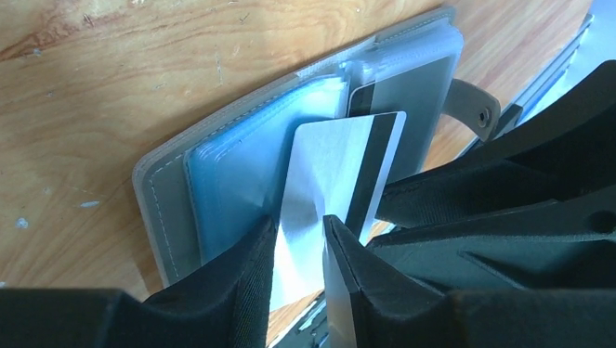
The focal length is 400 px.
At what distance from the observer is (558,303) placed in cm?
3.4

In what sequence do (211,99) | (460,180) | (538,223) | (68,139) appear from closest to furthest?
1. (68,139)
2. (211,99)
3. (538,223)
4. (460,180)

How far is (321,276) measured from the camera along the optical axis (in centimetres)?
18.2

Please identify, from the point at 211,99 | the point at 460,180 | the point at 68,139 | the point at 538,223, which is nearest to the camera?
the point at 68,139

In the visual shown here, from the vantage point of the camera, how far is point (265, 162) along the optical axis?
121 millimetres

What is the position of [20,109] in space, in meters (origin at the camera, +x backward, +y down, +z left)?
(-0.073, -0.012, 0.054)

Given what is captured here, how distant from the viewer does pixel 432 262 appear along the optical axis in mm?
157

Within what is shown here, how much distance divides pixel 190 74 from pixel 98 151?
28mm

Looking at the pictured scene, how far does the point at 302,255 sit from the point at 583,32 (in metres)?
0.537

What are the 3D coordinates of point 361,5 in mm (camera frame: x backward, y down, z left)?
(-135, -57, -18)

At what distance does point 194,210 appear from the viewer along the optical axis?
10.8 centimetres

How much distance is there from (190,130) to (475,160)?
12.2cm

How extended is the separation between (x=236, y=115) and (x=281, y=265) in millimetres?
71

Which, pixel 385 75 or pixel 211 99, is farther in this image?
pixel 385 75

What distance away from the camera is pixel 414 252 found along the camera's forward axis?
154 millimetres

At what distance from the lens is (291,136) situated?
0.125 metres

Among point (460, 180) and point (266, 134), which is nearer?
point (266, 134)

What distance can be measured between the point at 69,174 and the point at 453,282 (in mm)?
144

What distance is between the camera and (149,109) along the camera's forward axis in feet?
0.307

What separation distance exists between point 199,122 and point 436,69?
0.102m

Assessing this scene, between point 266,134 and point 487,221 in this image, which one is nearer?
point 266,134

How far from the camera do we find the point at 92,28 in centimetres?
7.5

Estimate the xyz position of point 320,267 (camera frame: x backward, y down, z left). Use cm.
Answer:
(-17.9, 4.1, -0.5)
